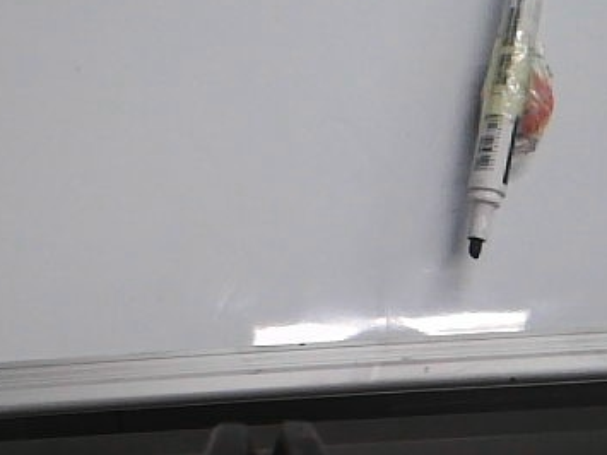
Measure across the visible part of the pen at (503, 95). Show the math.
Physical span ≈ 1.7 cm
Edge pixels: (483, 91), (527, 100)
Span in the image = √((527 − 483)² + (100 − 91)²) = 45 px
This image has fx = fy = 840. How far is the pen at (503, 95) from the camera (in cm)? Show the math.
Distance from the camera = focal length × physical span / span in the image = 840 × 1.7 / 45 = 31.7 cm
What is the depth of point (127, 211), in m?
0.34
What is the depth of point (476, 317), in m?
0.34
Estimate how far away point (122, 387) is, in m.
0.32
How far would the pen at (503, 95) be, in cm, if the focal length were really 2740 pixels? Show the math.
Distance from the camera = focal length × physical span / span in the image = 2740 × 1.7 / 45 = 103.5 cm
